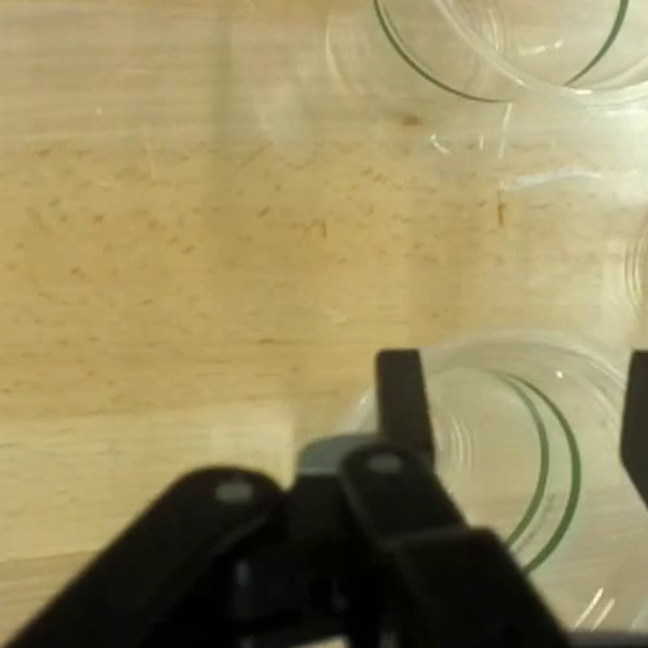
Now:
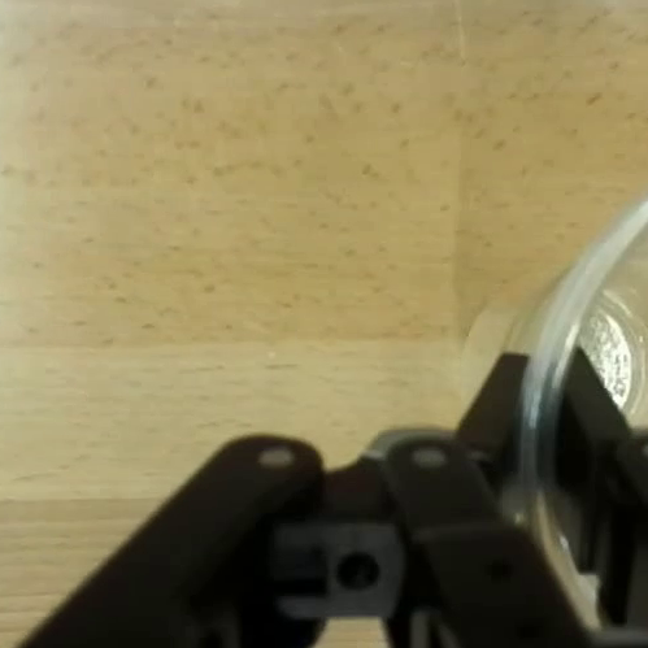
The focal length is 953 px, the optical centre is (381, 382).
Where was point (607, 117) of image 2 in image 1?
[274, 227]
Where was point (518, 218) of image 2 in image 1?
[208, 309]
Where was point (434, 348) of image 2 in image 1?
[143, 420]
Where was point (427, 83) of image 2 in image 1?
[125, 199]
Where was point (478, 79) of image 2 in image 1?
[168, 196]
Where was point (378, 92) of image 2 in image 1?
[82, 206]
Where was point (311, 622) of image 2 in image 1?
on the gripper
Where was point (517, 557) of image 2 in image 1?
on the gripper
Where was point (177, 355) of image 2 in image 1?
out of view
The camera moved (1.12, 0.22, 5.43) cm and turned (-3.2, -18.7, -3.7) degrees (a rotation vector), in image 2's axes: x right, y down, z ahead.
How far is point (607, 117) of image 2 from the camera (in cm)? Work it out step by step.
Match in image 1: (274, 227)
Lens distortion: small
With the camera's turn undone = (274, 227) rotated by (3.2, 18.7, 3.7) degrees = (602, 171)
Shift in y = 171 - 117 = 54 px
Pixels from centre = 171 - 382 = -211 px
Depth = (focal length · move down - pixels from centre · move ahead) / shift = (953 · 0.22 - (-211) · 5.43) / 54 = (209.66 - (-1145.73)) / 54 = 1355.39 / 54 = 25.1 cm
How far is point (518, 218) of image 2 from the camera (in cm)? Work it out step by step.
Match in image 1: (208, 309)
Lens distortion: small
With the camera's turn undone = (208, 309) rotated by (3.2, 18.7, 3.7) degrees = (529, 254)
Shift in y = 254 - 218 = 36 px
Pixels from centre = 254 - 382 = -128 px
Depth = (focal length · move down - pixels from centre · move ahead) / shift = (953 · 0.22 - (-128) · 5.43) / 36 = (209.66 - (-695.04)) / 36 = 904.7 / 36 = 25.1 cm
